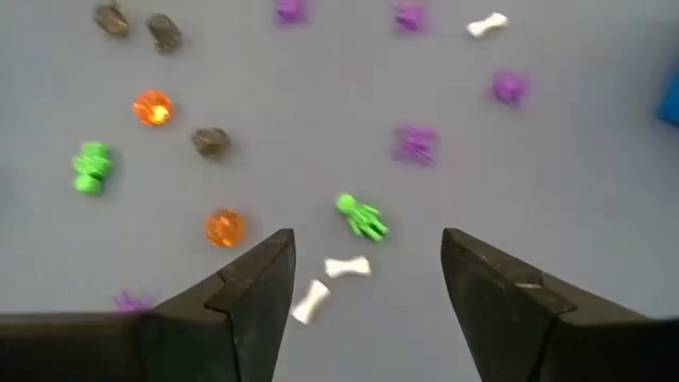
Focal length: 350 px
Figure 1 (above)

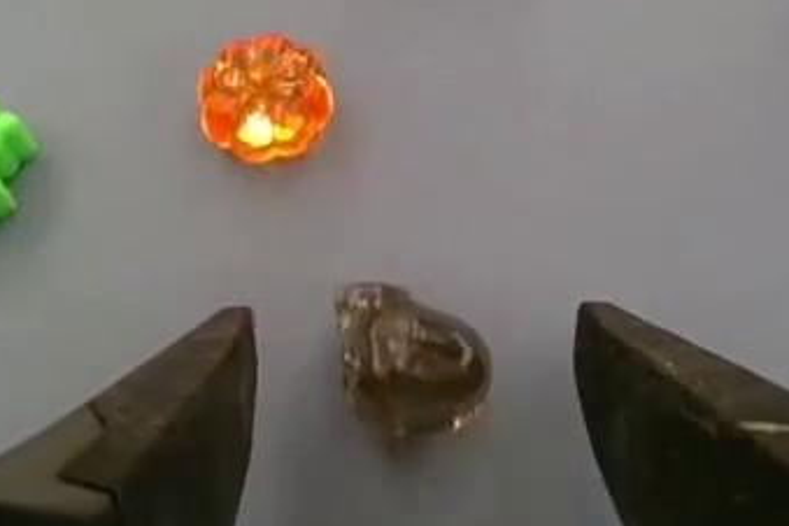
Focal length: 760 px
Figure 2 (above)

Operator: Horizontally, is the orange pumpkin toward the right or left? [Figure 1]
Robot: left
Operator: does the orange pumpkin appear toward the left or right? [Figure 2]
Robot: left
